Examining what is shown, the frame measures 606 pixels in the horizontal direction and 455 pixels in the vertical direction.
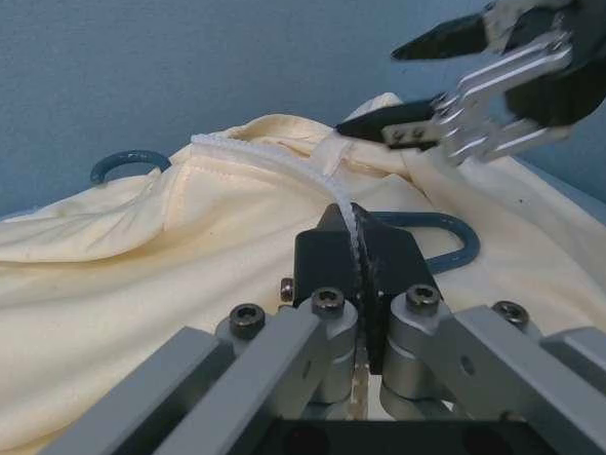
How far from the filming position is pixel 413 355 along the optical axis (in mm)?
118

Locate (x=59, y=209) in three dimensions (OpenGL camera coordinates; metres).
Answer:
(-0.166, 0.013, -0.251)

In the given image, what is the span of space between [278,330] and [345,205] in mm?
94

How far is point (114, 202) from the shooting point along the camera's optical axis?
0.261 metres

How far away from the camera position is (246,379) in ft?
0.267

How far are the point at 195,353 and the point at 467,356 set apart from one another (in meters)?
0.069

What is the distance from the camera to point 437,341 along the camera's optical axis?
107 millimetres

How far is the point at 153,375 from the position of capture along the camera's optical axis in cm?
8.6

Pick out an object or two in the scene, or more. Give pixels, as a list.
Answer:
- garment (135, 255)

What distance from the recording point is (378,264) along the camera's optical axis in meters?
0.138

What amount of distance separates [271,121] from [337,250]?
0.658 feet

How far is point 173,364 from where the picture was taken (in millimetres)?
89

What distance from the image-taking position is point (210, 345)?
0.095 metres

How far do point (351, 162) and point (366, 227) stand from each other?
0.137m

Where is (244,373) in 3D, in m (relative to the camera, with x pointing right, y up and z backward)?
(-0.013, -0.032, -0.083)
